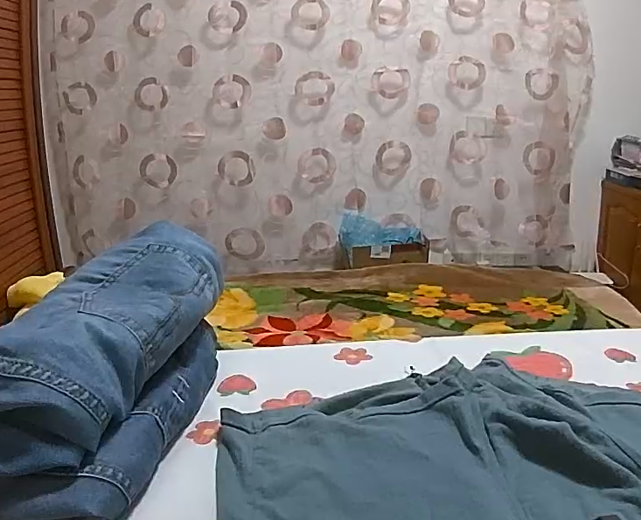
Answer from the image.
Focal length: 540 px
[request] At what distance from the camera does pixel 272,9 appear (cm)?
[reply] 190
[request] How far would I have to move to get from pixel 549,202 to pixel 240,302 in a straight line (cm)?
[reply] 139
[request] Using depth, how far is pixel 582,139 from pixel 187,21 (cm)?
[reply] 161
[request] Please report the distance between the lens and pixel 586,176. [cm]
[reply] 208
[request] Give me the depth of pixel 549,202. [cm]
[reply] 209
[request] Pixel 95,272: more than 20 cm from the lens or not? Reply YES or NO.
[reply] YES
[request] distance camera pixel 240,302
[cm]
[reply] 136
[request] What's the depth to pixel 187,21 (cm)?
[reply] 190
